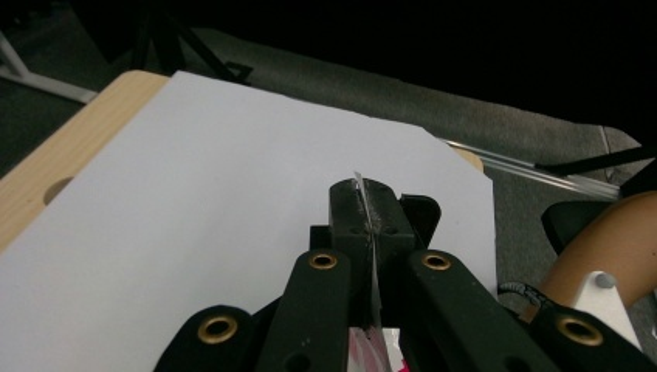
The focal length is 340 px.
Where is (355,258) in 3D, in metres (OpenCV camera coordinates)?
(0.007, 0.018, 0.083)

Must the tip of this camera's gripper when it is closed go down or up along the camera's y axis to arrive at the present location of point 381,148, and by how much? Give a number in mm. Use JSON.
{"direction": "up", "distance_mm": 59}

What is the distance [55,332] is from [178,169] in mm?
202

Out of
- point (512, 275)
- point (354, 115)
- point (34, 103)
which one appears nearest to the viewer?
point (354, 115)

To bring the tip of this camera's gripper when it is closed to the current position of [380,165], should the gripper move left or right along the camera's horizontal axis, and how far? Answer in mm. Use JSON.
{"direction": "right", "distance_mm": 62}

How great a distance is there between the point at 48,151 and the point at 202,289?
12.14 inches

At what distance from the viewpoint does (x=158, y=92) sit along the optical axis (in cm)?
50.2

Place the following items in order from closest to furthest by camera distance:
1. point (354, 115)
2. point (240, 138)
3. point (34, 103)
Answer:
1. point (240, 138)
2. point (354, 115)
3. point (34, 103)

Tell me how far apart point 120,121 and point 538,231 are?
133.0 cm

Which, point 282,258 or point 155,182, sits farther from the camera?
point 155,182

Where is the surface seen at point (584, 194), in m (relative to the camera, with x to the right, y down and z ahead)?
(1.051, 0.037, 1.354)

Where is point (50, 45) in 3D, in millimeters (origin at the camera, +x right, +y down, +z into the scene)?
(-1385, -700, 1666)

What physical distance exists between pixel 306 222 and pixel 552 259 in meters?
1.134

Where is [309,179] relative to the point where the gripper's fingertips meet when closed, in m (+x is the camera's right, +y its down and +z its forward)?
(-0.033, -0.015, 0.317)

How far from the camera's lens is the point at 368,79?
1704 millimetres

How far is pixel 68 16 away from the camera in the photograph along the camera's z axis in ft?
6.024

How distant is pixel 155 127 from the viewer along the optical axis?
457 mm

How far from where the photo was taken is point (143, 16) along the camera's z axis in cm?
135.3

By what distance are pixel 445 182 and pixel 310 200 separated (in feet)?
0.599

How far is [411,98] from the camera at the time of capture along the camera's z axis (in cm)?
164.3

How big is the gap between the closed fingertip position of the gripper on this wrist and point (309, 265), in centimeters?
4.4

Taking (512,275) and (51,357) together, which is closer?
(51,357)

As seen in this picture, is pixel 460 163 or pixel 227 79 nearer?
pixel 460 163

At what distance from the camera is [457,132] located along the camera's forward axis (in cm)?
152.1

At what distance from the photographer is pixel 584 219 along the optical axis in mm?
426

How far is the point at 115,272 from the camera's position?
1.099ft

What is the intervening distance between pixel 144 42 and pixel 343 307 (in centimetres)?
164.1
